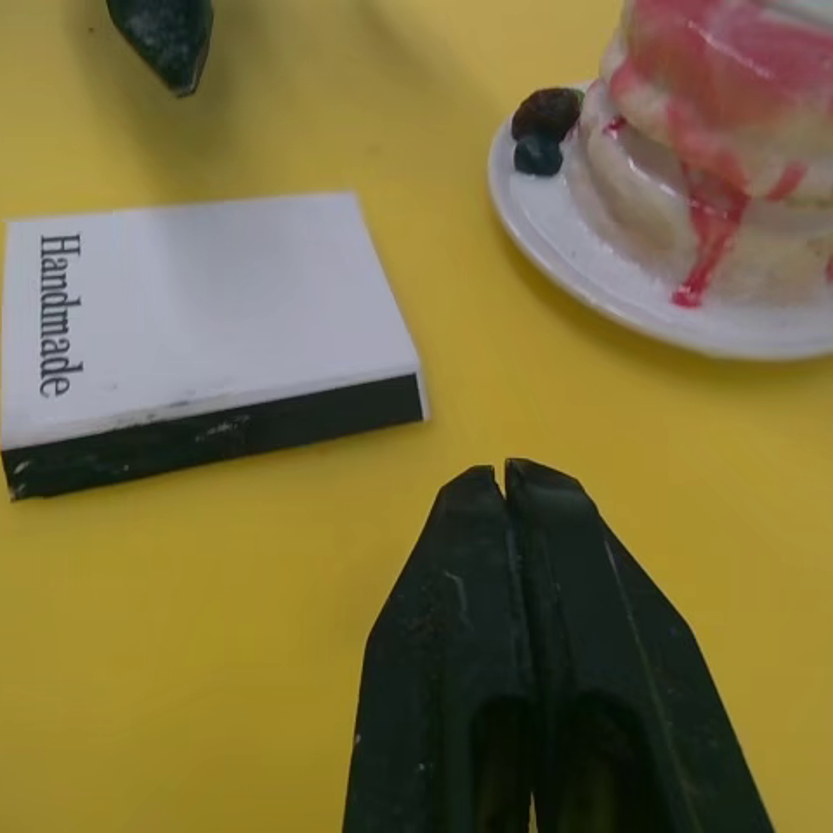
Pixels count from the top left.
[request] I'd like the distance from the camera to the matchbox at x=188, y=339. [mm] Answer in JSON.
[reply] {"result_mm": 138}
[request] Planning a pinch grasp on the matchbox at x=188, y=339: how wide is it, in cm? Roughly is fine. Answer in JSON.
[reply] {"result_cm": 8}
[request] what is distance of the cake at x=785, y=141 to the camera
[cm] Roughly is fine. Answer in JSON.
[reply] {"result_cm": 14}
